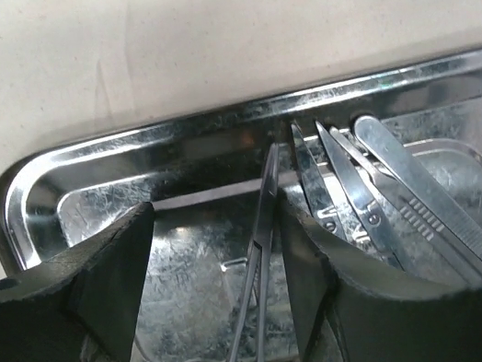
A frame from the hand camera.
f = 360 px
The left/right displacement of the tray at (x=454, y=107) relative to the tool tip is 9 centimetres to the right.
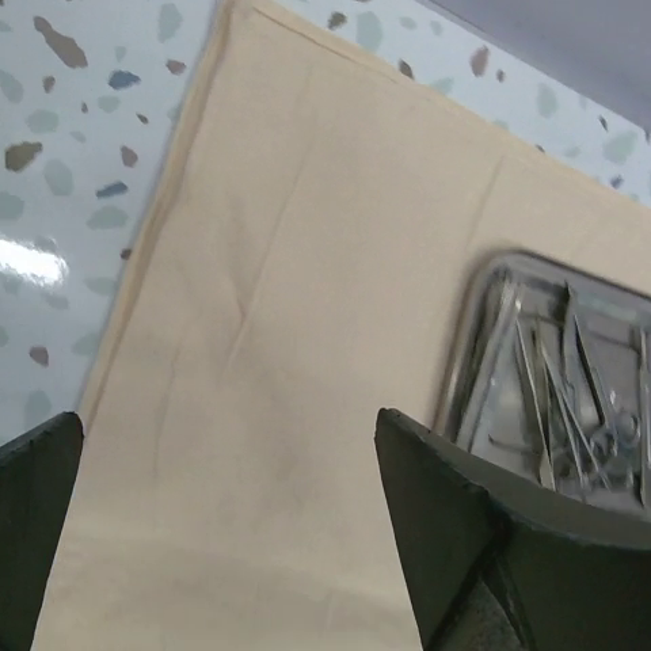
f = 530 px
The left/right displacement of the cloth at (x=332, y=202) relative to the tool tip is 5 centimetres to the right.
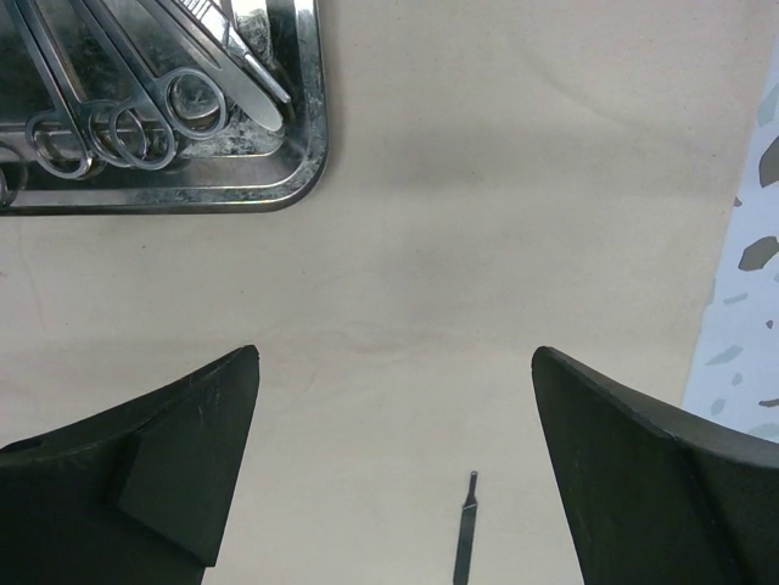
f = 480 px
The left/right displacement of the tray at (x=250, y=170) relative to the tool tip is 7 centimetres to the left.
